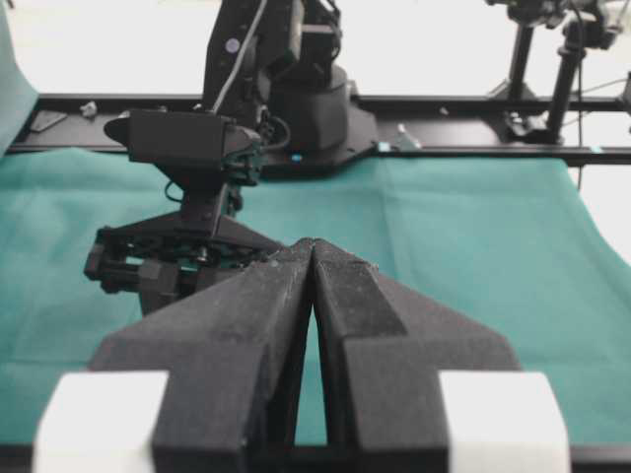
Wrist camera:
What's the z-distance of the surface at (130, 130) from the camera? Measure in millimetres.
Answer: 364
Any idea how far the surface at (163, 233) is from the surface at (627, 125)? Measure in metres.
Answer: 0.694
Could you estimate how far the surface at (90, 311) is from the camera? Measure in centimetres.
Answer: 53.5
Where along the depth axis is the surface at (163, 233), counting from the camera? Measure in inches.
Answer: 15.5
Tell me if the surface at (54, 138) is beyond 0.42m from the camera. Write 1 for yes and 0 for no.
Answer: 1
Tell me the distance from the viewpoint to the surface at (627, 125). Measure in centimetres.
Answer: 83.1
